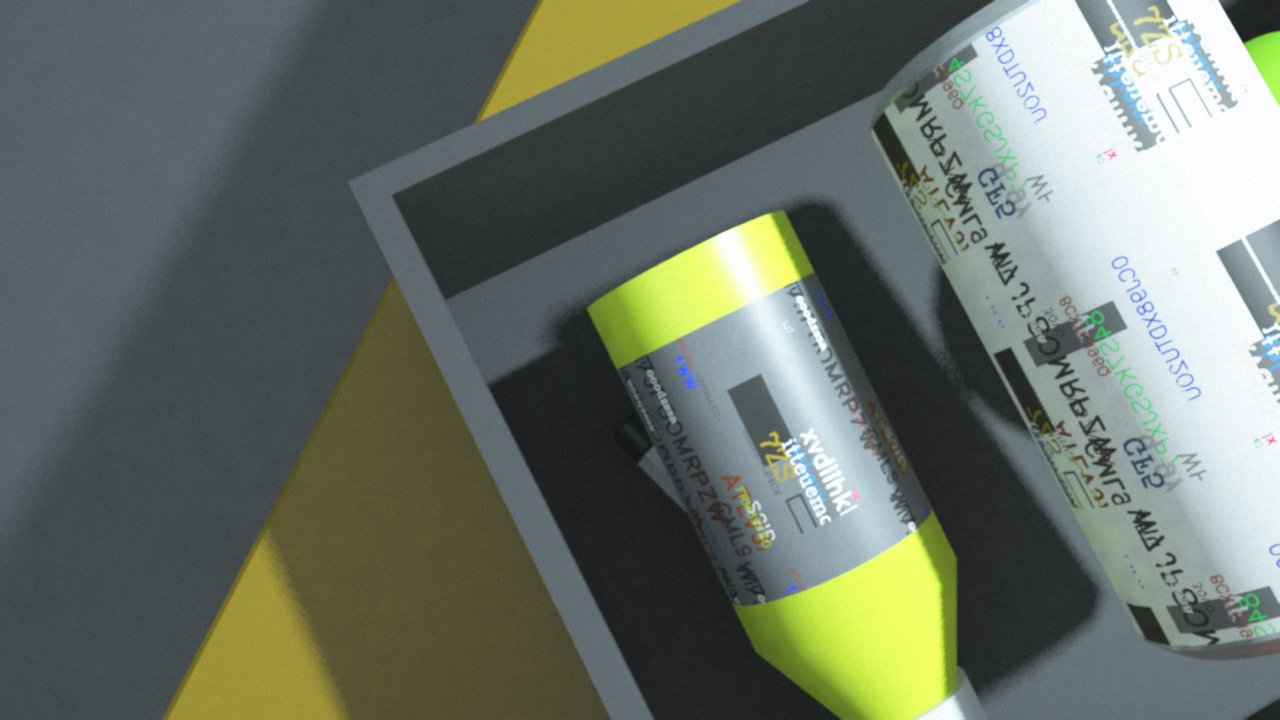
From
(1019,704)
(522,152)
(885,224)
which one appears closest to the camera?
(522,152)

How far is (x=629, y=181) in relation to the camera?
290 mm

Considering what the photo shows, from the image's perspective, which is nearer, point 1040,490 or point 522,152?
point 522,152

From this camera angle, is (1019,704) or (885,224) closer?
(1019,704)

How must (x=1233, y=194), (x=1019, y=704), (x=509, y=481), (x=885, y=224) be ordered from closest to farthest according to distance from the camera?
(x=1233, y=194)
(x=509, y=481)
(x=1019, y=704)
(x=885, y=224)

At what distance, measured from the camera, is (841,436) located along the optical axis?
9.11 inches

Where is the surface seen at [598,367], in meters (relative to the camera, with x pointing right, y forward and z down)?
(-0.011, 0.299, 0.002)

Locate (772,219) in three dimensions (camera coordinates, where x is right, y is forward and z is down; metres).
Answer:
(0.028, 0.239, -0.029)

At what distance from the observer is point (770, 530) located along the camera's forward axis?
0.757 feet

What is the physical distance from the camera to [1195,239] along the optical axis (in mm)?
189

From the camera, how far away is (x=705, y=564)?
0.29m

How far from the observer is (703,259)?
0.23 meters

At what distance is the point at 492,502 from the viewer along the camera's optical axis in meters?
0.29

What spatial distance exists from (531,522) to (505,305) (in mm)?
98

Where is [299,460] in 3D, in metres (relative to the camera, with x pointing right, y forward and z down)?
(-0.089, 0.296, 0.026)

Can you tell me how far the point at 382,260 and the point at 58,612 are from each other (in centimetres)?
40.5

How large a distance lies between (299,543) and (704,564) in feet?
0.34

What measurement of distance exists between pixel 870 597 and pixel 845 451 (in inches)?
1.16

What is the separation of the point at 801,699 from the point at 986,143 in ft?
0.48

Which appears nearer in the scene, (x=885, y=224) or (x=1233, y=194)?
(x=1233, y=194)

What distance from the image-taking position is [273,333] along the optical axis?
40.31 inches

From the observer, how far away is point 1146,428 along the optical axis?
0.641ft

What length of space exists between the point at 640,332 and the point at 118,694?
878mm
